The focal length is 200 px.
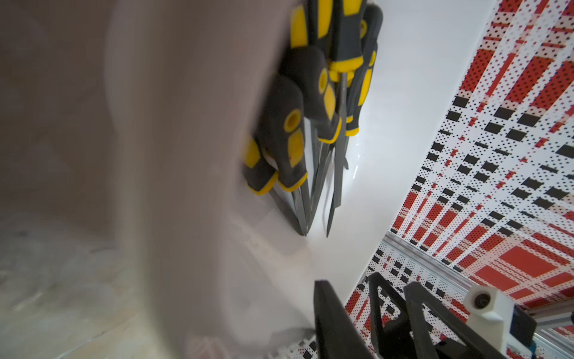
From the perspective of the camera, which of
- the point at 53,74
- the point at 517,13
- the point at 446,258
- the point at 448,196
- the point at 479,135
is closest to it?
the point at 53,74

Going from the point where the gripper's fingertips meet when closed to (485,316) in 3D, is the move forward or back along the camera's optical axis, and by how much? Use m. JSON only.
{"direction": "forward", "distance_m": 0.115}

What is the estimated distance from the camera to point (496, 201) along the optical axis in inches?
18.21

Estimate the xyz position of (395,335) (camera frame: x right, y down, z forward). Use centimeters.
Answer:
(12.4, 17.5, 23.8)

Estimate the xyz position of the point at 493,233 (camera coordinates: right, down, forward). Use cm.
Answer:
(51.5, 13.4, 50.9)

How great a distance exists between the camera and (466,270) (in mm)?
629

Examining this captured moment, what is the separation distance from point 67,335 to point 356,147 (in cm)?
21.2

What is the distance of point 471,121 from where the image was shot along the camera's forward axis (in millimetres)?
410

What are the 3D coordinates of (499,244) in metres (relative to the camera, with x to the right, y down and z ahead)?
(0.534, 0.162, 0.514)

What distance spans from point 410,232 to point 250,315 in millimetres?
780

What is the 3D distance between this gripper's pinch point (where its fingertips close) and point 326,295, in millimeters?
21

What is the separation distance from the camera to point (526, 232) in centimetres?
45.4

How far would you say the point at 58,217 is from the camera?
0.197 ft

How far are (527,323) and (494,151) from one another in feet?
1.101

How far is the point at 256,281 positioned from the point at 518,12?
48.7cm

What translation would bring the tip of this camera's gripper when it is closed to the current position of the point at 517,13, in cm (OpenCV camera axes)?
(33.3, -27.5, 19.8)

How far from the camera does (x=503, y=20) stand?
1.006 feet

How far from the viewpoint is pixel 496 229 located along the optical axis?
1.631 ft

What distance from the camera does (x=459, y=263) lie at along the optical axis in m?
0.634

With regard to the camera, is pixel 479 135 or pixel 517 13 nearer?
pixel 517 13

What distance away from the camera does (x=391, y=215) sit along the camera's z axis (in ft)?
0.727

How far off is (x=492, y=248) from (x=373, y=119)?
0.620 metres

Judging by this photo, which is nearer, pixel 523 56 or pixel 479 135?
pixel 523 56

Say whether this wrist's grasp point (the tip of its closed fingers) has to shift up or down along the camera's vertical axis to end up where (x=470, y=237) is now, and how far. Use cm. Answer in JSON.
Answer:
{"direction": "down", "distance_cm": 10.5}

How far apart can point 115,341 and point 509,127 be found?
58.6cm

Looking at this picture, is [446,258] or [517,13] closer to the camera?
[517,13]

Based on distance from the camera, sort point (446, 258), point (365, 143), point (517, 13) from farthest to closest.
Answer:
point (446, 258)
point (517, 13)
point (365, 143)
